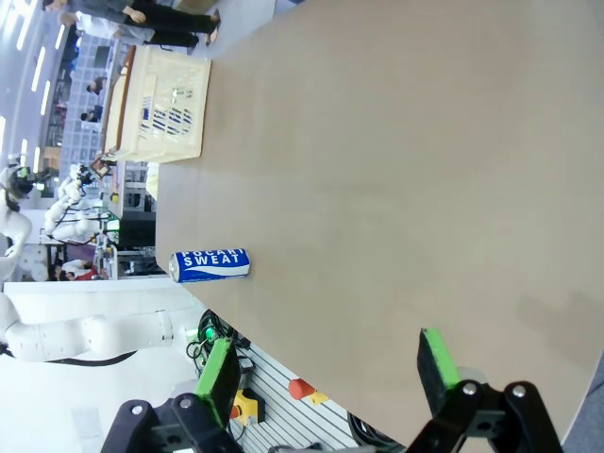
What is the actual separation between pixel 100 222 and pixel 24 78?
2.867m

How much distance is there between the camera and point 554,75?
18.3cm

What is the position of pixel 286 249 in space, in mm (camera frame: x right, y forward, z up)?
(-12, 479, -17)

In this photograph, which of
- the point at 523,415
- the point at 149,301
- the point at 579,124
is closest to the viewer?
the point at 523,415

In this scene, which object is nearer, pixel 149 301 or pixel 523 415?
pixel 523 415

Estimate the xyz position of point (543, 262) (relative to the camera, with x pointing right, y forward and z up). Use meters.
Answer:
(0.181, 0.205, -0.018)

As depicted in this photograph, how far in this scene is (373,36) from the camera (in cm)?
33.8

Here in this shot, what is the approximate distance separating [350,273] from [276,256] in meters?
0.150

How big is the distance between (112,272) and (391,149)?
95.65 inches

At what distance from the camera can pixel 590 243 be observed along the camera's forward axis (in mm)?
173

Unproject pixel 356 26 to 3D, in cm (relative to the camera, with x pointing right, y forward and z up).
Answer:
(7.4, 35.9, 25.5)

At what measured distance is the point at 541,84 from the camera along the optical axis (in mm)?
195

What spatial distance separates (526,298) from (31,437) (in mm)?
1780

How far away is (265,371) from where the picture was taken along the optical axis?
733mm

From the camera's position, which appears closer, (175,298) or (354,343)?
(354,343)

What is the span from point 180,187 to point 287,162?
51.2 centimetres

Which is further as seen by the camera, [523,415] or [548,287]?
[548,287]

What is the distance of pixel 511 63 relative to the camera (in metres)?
0.213

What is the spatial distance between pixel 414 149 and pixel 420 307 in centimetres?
14.8

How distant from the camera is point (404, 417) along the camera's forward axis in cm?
30.8

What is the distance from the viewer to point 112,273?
89.23 inches

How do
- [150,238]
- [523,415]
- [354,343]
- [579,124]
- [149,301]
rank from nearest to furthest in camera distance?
1. [523,415]
2. [579,124]
3. [354,343]
4. [149,301]
5. [150,238]

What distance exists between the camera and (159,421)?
0.084 metres
